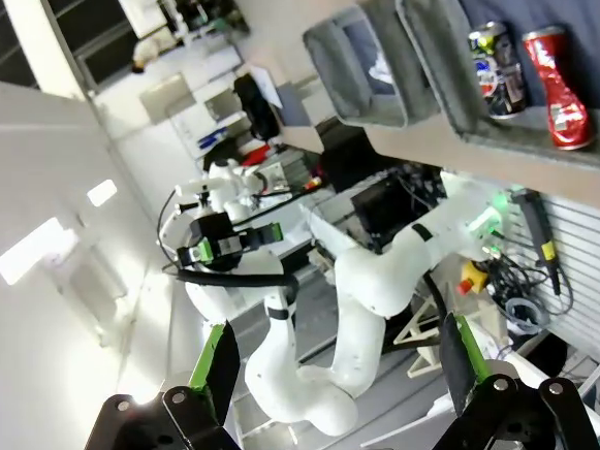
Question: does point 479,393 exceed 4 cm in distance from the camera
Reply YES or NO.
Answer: YES

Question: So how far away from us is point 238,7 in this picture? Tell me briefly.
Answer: 438 cm or so.

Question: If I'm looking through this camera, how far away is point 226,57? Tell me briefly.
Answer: 569 cm.

